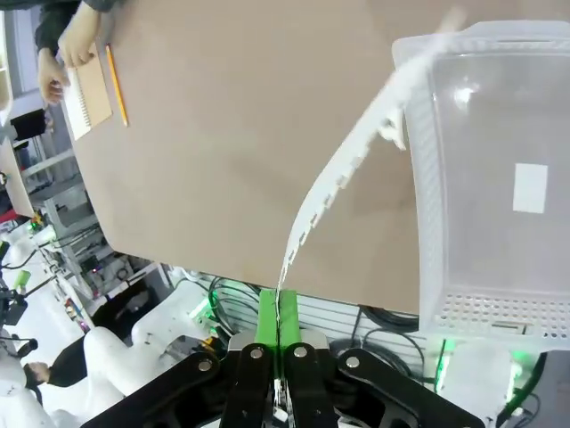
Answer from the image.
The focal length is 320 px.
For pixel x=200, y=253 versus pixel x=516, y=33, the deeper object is pixel x=200, y=253.
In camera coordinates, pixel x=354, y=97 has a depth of 0.320 m.
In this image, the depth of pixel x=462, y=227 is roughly 0.312 m.
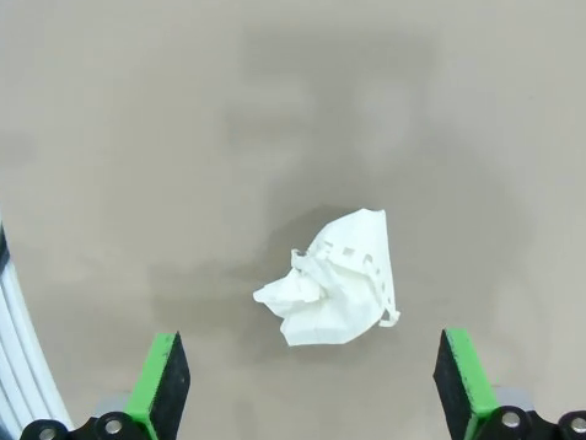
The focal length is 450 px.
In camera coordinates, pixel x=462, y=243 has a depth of 0.181 m.
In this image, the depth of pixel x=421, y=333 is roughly 0.189 m.
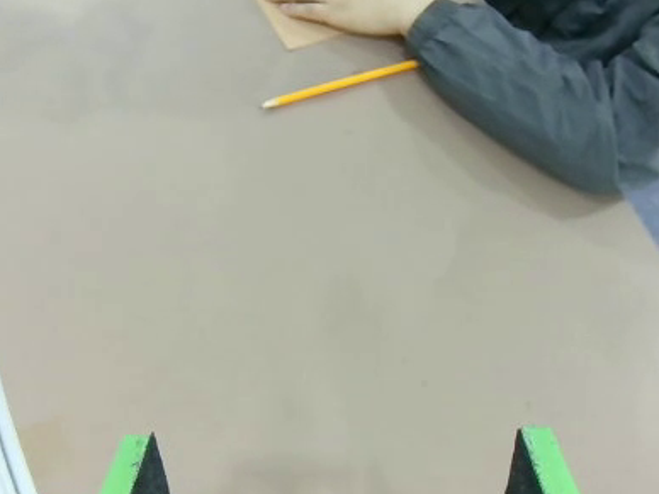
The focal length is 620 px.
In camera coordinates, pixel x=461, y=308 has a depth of 0.506 m.
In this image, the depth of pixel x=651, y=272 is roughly 0.535 m.
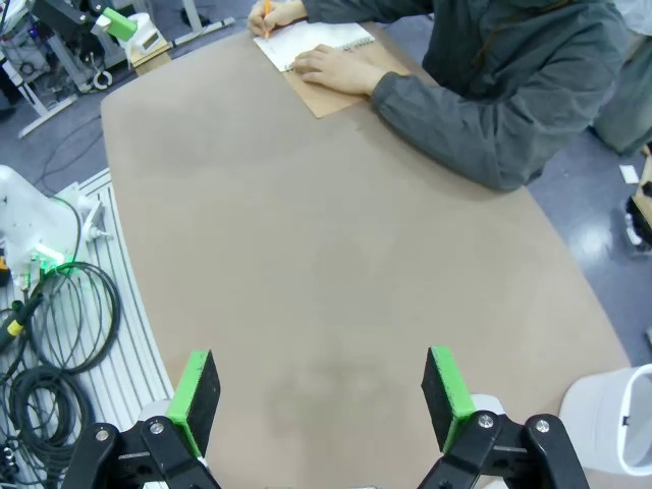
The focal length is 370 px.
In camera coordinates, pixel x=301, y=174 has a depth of 0.542 m.
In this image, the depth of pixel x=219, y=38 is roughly 1.947 m.
